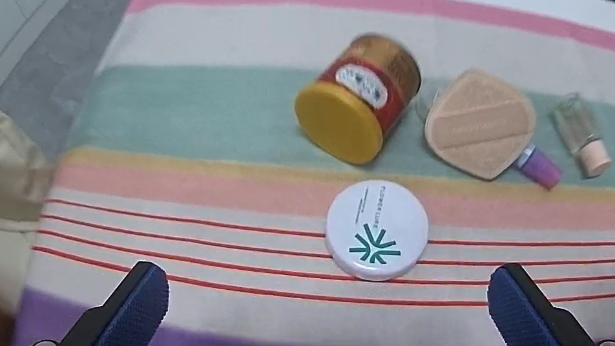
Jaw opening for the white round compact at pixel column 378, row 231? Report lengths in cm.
5.6 centimeters

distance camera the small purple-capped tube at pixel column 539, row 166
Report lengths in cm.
23.6 centimeters

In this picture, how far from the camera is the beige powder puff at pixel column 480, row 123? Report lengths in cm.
22.7 centimeters

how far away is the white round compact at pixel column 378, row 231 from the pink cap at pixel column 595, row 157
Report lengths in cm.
16.6 centimeters

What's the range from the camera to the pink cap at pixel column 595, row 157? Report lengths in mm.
232 millimeters

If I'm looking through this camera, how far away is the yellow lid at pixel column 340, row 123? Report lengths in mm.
222 millimeters

